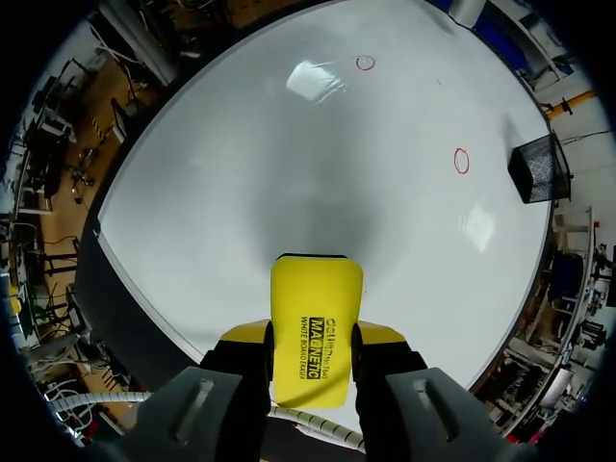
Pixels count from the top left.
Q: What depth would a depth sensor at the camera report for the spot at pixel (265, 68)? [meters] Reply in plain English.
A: Along the camera's viewing axis, the spot at pixel (265, 68) is 0.166 metres out.
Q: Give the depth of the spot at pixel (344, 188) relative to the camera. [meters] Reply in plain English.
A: The camera's distance to the spot at pixel (344, 188) comes out to 0.169 metres.
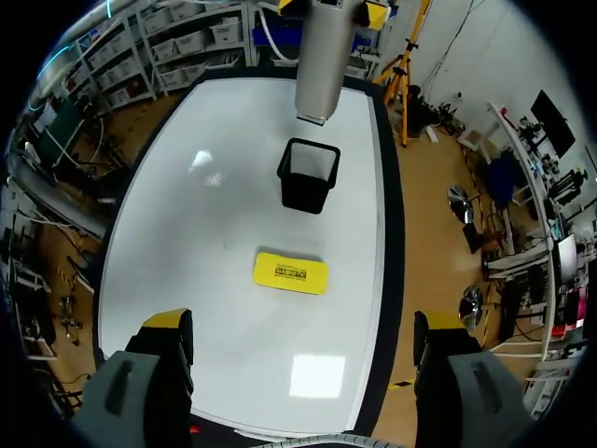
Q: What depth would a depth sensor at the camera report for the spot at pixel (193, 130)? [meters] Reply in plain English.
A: Along the camera's viewing axis, the spot at pixel (193, 130) is 0.400 metres out.
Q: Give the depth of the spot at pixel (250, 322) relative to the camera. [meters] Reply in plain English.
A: The camera's distance to the spot at pixel (250, 322) comes out to 0.278 metres.
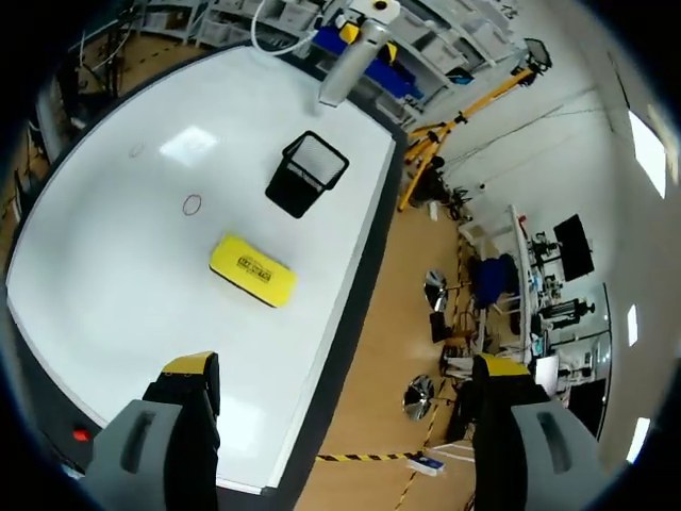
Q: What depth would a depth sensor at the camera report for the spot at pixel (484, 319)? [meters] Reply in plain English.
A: Along the camera's viewing axis, the spot at pixel (484, 319) is 1.807 metres out.
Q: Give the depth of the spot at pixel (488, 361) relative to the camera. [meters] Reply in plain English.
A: The camera's distance to the spot at pixel (488, 361) comes out to 0.076 metres.
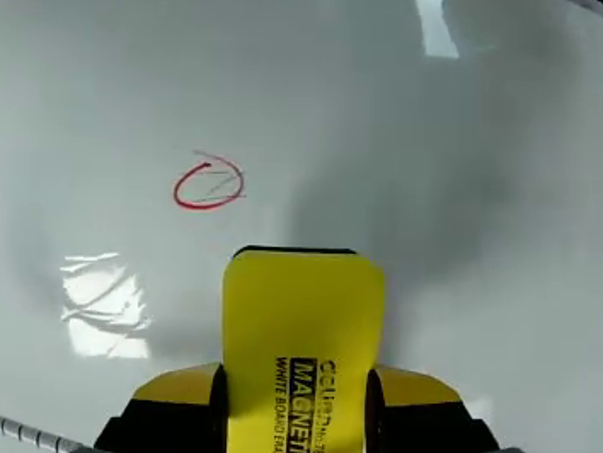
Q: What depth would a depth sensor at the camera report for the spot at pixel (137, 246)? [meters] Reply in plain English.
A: Along the camera's viewing axis, the spot at pixel (137, 246) is 0.166 metres out.
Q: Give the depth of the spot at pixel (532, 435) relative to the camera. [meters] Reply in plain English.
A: The camera's distance to the spot at pixel (532, 435) comes out to 0.207 metres.
